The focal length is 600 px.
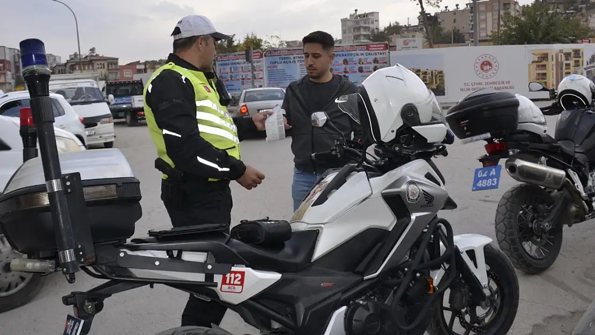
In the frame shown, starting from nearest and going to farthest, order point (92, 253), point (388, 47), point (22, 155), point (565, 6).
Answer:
point (92, 253) < point (22, 155) < point (388, 47) < point (565, 6)

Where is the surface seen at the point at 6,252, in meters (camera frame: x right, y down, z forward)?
(-2.06, 0.60, 4.28)

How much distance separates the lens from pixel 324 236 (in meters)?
2.80

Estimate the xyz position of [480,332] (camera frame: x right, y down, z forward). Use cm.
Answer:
(105, 94, 345)

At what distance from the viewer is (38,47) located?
212cm

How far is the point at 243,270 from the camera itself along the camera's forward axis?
8.33 ft

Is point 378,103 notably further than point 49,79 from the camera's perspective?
Yes

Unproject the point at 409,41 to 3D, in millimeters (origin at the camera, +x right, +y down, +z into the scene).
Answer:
(6296, -7127, 34000)

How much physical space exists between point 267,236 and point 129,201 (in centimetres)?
61

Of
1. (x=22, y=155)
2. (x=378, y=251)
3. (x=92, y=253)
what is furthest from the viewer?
(x=22, y=155)

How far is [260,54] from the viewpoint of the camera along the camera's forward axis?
27031 mm

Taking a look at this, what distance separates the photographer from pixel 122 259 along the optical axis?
2322 mm

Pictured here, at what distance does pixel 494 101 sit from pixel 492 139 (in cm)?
39

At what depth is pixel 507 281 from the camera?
351 centimetres

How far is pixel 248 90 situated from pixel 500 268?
591 inches

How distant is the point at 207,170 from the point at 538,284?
3020 mm

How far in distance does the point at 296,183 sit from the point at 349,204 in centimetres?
164

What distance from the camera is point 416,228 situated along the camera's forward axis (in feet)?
9.75

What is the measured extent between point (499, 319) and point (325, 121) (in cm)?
154

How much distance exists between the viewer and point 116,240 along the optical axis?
2.38 meters

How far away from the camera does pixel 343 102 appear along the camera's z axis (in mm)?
3342

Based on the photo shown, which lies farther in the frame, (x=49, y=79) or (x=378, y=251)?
(x=378, y=251)
